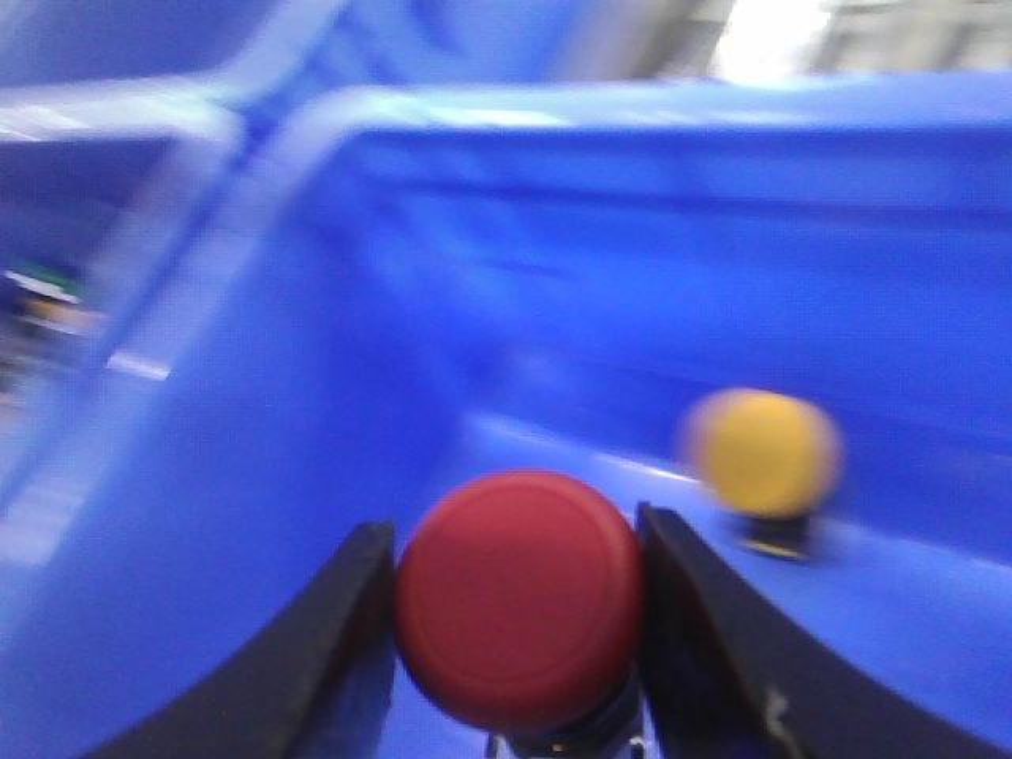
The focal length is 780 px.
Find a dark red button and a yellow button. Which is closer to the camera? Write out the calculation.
Dark red button: at (522, 570), depth: about 10.1 cm
Yellow button: at (764, 449), depth: about 22.8 cm
Depths: 10.1 < 22.8
Answer: dark red button
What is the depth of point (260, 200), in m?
0.264
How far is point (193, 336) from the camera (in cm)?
25.3
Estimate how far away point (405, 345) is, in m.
0.333
